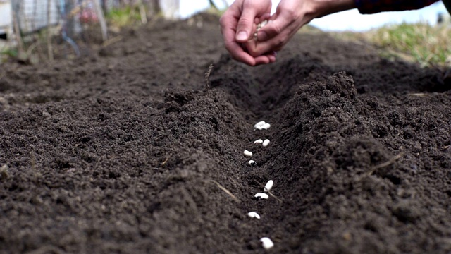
How far into the scene is the root fragment in soil at pixel column 385, row 164, counting from the camera? Reply in plain English.
=> The camera is 87.5cm from the root fragment in soil at pixel column 385, row 164.
farther from camera: point column 118, row 216 or point column 2, row 154? Reply in plain English.
=> Point column 2, row 154 is the more distant one.
Looking at this photo, what's the depth of point column 206, row 208? Reply in plain English.
=> The depth is 87.0cm.
If you stretched a string from point column 206, row 208 straight to the root fragment in soil at pixel column 385, row 164, how long would it be? Reply in plain English.
=> About 24.7cm.
